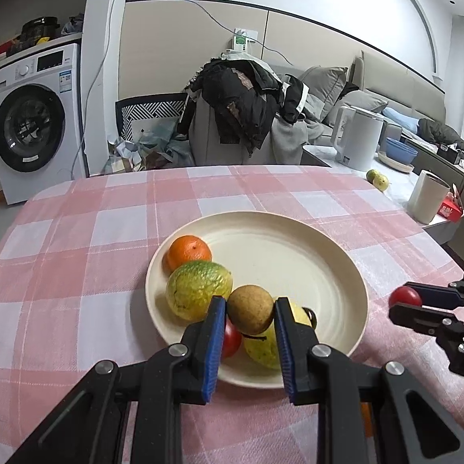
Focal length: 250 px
Q: the depth at the red tomato seen at (228, 352)? Give it in mm.
A: roughly 186 mm
Q: the depth at the cream plate seen at (277, 253)? Give it in mm.
A: roughly 318 mm
Q: the depth at the round brown fruit seen at (251, 304)? Give it in mm.
A: roughly 116 mm
Q: What's the round brown fruit seen at (251, 304)'s width? Give it in mm.
A: roughly 23 mm
